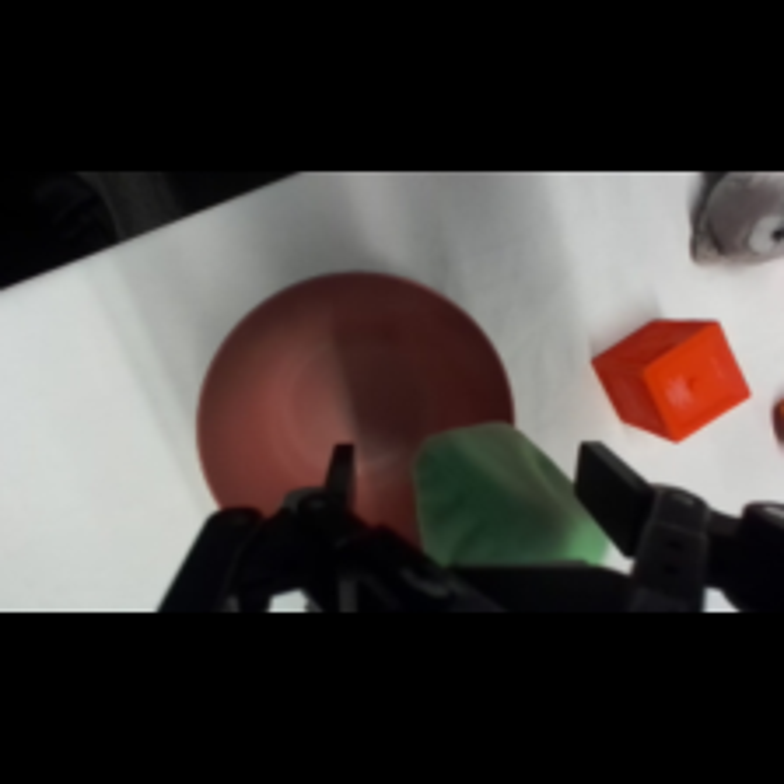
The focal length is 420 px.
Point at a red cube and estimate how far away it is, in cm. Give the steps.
Location: (666, 379)
Endpoints: (647, 326), (699, 429)
Span in the image = √((699 − 647)² + (429 − 326)²) = 115 px
True span ≈ 7.5 cm
Distance from the camera = focal length × true span ÷ span in the image = 420 × 7.5 ÷ 115 = 27.4 cm
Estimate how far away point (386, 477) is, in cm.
29.6
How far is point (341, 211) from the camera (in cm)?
26.8
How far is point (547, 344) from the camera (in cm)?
29.7
